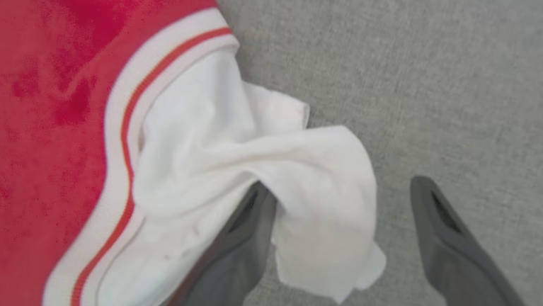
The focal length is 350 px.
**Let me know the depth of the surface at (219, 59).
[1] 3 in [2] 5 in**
2

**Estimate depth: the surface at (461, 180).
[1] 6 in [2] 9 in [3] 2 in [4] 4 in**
1

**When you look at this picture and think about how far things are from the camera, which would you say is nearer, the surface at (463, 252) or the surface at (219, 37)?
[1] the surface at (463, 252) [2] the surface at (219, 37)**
1

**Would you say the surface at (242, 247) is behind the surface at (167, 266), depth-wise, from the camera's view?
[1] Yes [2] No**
2

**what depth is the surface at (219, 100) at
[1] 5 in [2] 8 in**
1

